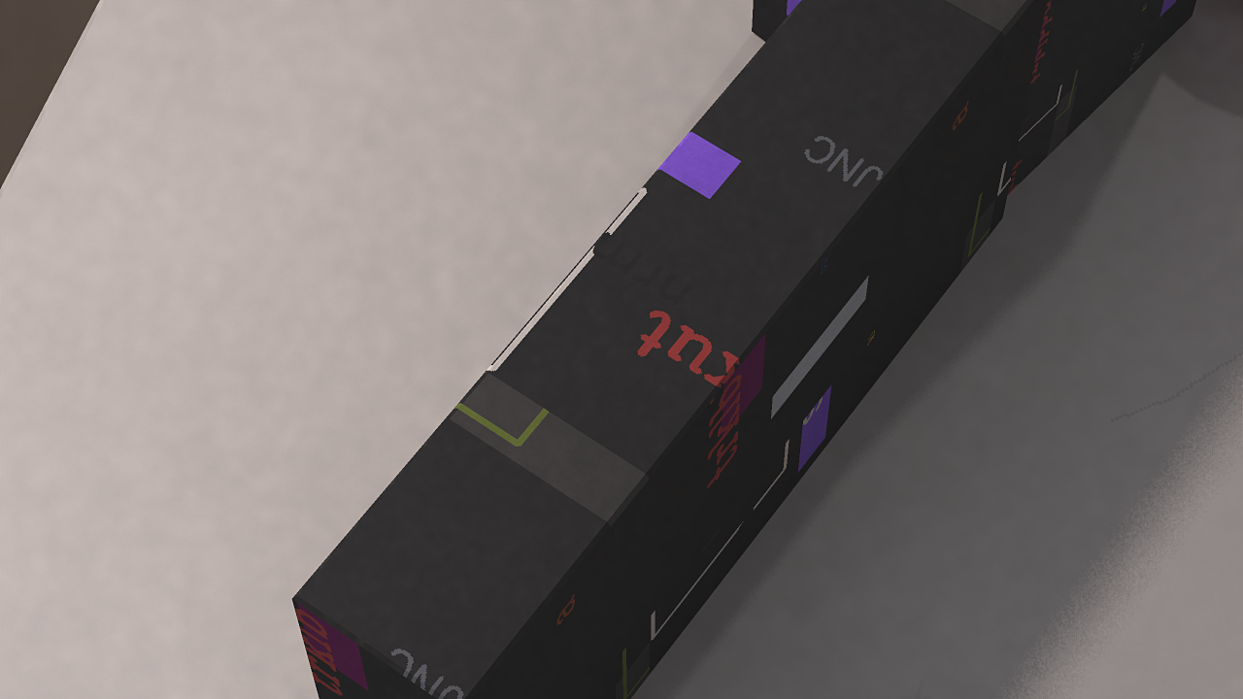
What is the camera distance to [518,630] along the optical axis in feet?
1.568

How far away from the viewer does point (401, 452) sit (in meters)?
0.596

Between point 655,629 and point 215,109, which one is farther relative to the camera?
point 215,109

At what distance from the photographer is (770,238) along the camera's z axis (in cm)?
51.6

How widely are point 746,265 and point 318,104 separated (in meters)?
0.162

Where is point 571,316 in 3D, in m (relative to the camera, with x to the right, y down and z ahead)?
(-0.009, -0.006, 0.508)

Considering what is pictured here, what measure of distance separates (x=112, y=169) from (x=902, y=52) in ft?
0.637

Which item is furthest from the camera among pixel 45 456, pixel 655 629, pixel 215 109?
pixel 215 109

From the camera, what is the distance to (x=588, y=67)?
0.644 m

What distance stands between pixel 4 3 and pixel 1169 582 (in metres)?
0.669

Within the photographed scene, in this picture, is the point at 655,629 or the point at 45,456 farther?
the point at 45,456

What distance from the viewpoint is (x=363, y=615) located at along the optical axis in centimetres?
48.0

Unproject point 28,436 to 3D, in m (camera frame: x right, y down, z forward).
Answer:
(-0.126, 0.018, 0.599)

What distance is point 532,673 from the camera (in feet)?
1.628

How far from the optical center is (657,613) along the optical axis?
0.549 metres

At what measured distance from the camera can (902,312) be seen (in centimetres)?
58.9

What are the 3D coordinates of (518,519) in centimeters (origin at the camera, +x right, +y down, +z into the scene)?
(-1.8, 3.0, 48.8)

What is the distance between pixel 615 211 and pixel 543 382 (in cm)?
13.0

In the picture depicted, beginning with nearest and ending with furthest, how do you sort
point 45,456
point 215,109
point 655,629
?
1. point 655,629
2. point 45,456
3. point 215,109

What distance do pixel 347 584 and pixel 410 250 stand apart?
0.497ft

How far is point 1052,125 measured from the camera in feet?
2.028

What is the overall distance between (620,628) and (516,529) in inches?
2.04
